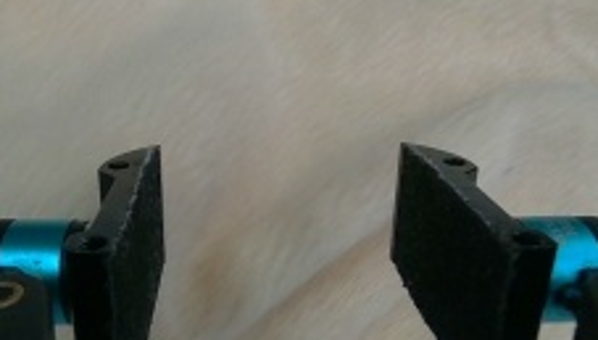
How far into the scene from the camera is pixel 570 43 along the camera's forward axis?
0.755 feet

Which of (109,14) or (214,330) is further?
(109,14)

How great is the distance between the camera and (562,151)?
0.679 feet

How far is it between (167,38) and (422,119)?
96 mm

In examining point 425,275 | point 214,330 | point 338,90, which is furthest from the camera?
point 338,90

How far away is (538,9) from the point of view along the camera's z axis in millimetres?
237

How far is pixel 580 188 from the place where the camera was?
0.660 ft

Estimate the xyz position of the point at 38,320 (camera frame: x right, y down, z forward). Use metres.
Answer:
(-0.029, 0.017, 0.061)

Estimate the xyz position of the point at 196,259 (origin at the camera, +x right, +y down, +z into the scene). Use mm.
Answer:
(-31, 27, 171)

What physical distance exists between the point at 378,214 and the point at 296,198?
26 mm

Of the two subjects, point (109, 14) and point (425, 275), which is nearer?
point (425, 275)

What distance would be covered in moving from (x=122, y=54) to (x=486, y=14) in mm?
140

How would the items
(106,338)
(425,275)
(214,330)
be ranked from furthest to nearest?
(214,330), (425,275), (106,338)

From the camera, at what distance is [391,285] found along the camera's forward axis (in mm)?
176

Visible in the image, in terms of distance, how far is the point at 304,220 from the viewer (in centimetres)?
18.2

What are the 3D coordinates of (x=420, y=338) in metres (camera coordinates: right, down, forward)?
(0.034, 0.048, 0.170)

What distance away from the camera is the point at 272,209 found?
182mm

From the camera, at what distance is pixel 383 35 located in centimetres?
22.2

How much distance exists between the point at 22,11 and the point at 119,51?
44 mm

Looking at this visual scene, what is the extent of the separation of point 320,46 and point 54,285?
0.160 metres

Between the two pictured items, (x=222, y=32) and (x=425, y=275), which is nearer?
(x=425, y=275)

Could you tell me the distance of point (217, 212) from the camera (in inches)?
7.04

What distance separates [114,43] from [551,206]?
0.523ft
